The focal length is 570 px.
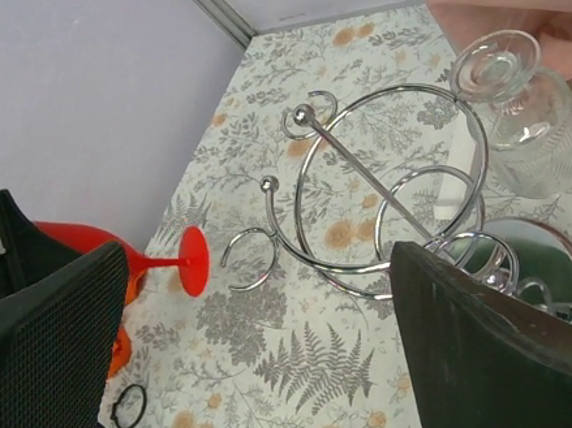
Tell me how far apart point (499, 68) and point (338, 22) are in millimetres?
596

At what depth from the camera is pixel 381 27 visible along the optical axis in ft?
2.703

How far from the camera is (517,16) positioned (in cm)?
53.8

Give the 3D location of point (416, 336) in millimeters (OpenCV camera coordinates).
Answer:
(29, 28, 131)

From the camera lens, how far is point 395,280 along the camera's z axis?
0.493 ft

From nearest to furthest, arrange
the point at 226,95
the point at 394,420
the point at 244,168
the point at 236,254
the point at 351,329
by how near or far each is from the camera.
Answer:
the point at 394,420 < the point at 351,329 < the point at 236,254 < the point at 244,168 < the point at 226,95

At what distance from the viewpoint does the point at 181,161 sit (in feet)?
3.333

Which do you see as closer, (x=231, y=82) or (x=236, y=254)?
(x=236, y=254)

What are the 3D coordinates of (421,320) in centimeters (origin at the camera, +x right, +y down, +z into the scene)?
(2.9, 2.3, 12.6)

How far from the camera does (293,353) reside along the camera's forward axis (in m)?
0.646

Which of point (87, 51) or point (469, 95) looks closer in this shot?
point (469, 95)

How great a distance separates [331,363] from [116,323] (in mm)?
496

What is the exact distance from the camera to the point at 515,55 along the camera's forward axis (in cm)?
34.3

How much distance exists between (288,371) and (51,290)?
0.559 metres

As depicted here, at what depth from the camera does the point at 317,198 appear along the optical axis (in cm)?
73.8

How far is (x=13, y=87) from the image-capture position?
797 mm

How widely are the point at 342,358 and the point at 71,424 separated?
1.705ft

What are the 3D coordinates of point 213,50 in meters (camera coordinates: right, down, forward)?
(-0.138, -0.309, 1.040)

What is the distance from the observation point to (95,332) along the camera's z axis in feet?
0.402

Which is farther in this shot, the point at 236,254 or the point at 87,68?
the point at 87,68

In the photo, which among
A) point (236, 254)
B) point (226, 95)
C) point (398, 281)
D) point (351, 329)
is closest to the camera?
point (398, 281)

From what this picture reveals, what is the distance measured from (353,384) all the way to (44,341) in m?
0.523

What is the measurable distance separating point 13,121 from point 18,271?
44.3 centimetres
